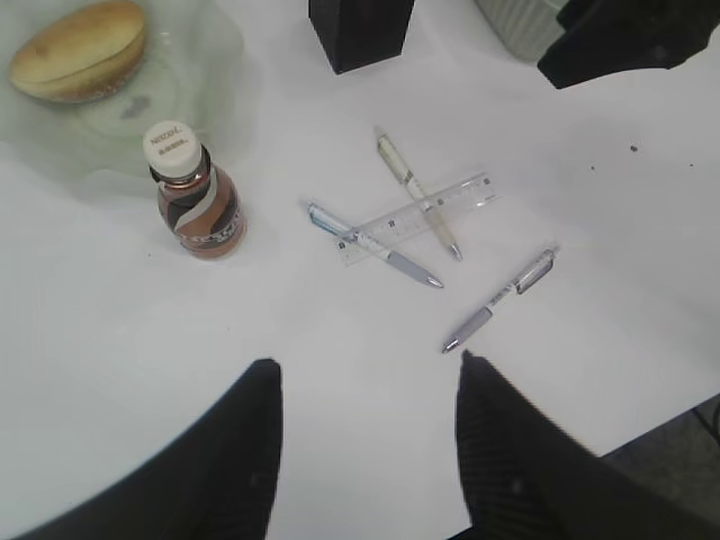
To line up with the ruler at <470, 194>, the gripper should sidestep right.
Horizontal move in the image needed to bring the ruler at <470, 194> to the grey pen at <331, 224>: left.
